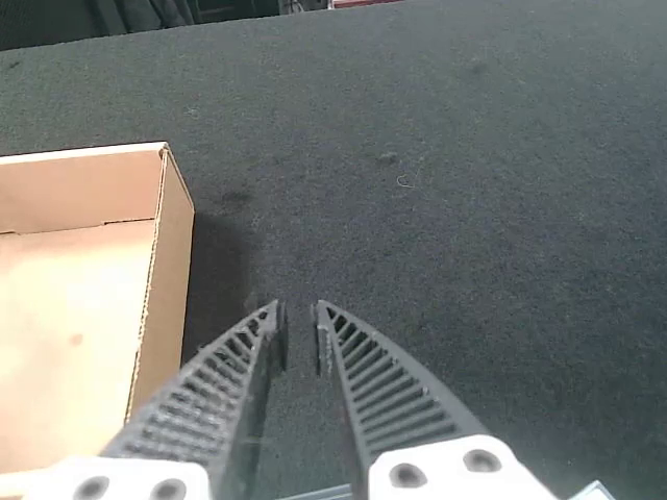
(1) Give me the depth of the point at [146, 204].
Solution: Looks like 28.0 cm.
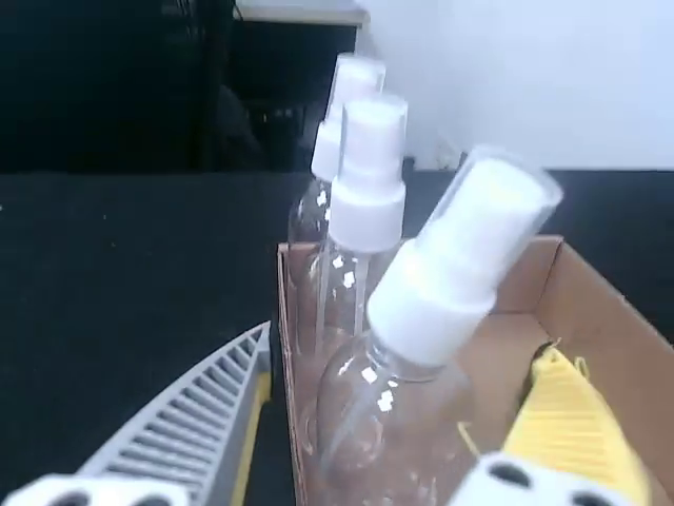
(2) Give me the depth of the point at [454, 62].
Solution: Looks like 126.4 cm.
